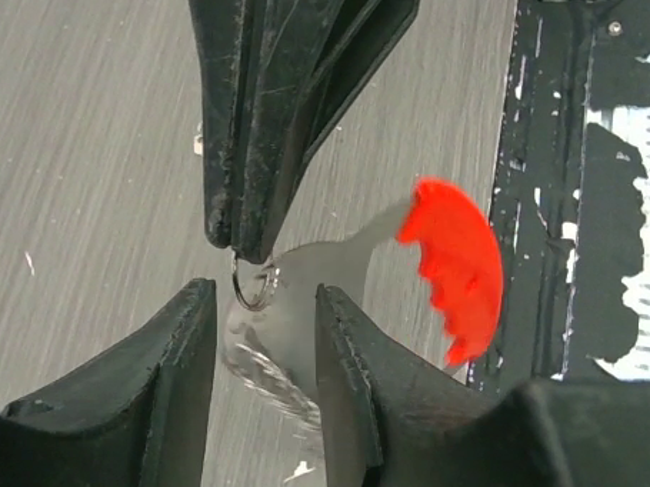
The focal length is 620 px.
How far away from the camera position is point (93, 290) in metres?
0.50

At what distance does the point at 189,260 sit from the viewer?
0.50 m

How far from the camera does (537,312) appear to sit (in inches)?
17.50

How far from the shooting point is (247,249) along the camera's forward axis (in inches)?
5.20

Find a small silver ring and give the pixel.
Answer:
[250, 284]

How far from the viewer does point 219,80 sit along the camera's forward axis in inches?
4.55

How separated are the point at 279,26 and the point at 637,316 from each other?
1.307 feet

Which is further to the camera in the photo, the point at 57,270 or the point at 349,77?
the point at 57,270

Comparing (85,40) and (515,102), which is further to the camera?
(85,40)

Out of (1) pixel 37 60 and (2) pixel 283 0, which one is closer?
(2) pixel 283 0

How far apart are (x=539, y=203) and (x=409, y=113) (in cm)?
12.5

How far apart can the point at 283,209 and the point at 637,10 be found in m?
0.49

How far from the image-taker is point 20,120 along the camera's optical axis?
575mm

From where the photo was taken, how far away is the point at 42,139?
0.56m

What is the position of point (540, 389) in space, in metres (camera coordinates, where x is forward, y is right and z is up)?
(0.036, 0.012, -0.008)

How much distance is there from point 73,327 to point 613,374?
0.40m

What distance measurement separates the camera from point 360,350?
0.332ft

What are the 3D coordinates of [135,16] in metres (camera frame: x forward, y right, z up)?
(0.596, -0.191, 0.228)
